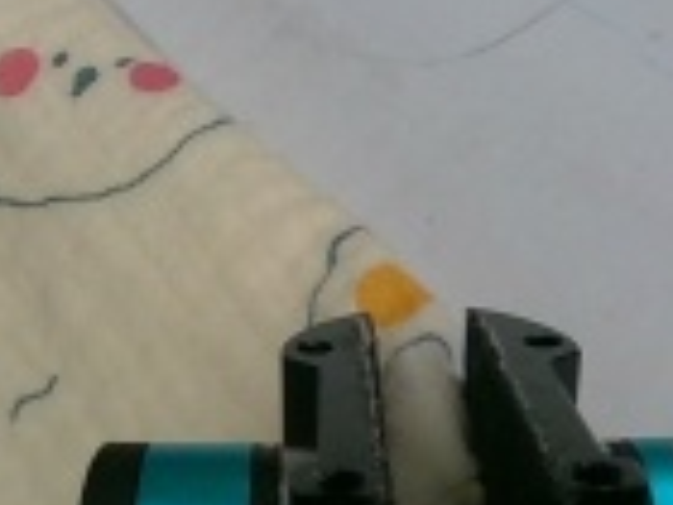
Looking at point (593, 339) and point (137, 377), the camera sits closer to point (137, 377).
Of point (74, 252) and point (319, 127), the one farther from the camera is point (319, 127).
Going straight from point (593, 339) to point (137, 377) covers 76 millimeters.
